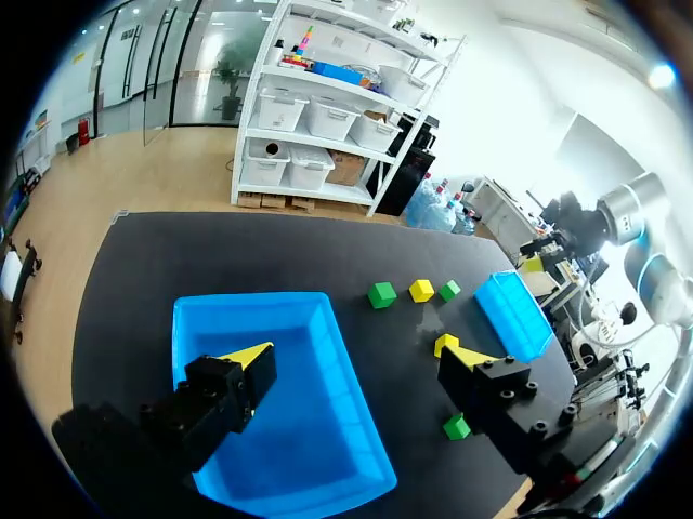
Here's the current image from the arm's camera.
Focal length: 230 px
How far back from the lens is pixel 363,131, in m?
1.340 m

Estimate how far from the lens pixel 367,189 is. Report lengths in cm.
193.1 cm

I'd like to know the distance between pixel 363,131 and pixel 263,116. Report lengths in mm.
657 mm

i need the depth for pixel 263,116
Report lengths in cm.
103.7 cm

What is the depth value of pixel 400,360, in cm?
31.2 cm

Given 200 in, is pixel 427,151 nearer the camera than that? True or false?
true

